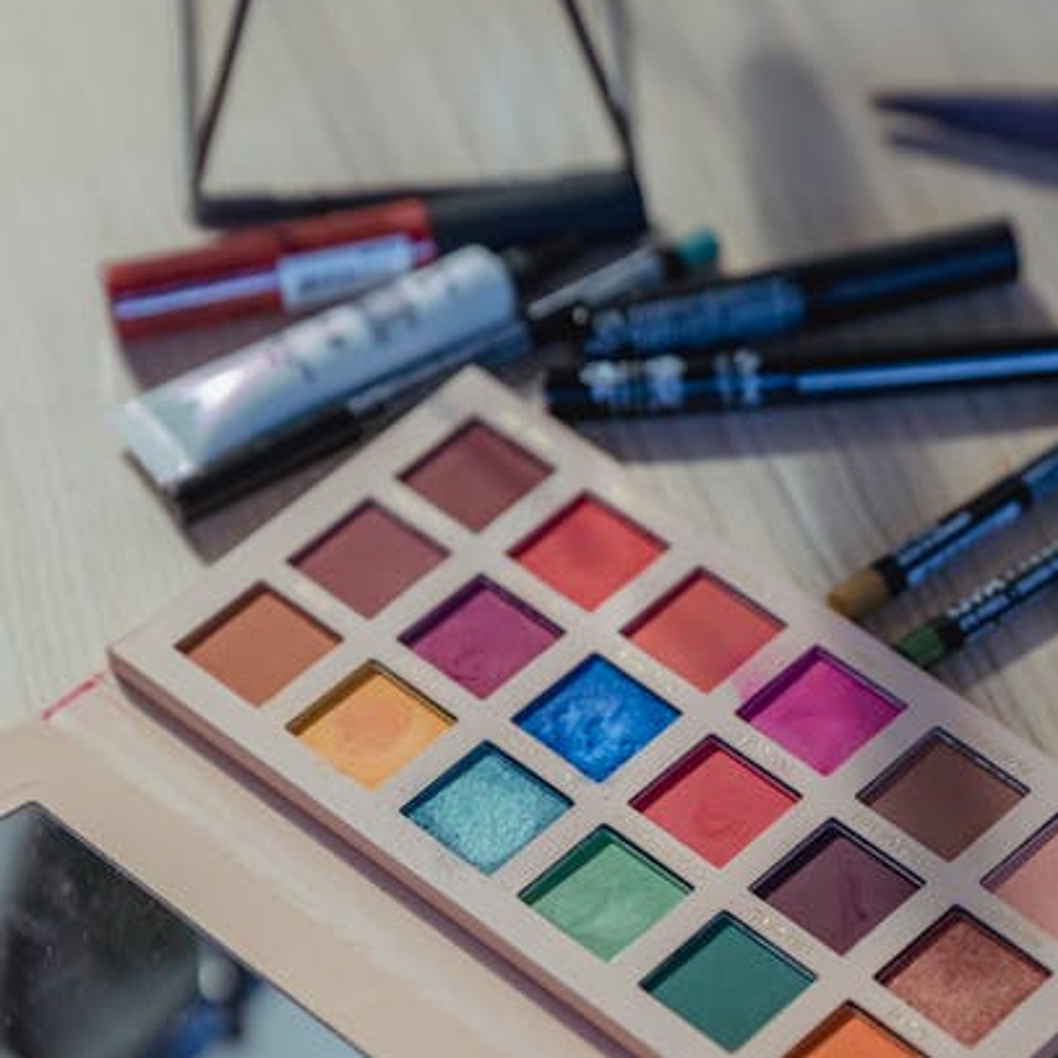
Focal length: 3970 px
**Question:** 4.2 centimetres of clearance, enough for the lip gloss tube located at (269, 269)?
**Answer:** yes

**Question:** What depth would a depth sensor at the camera report for the eyeshadow palette in centimetres? Say it as you would aloud.
**Answer:** seventy-five centimetres

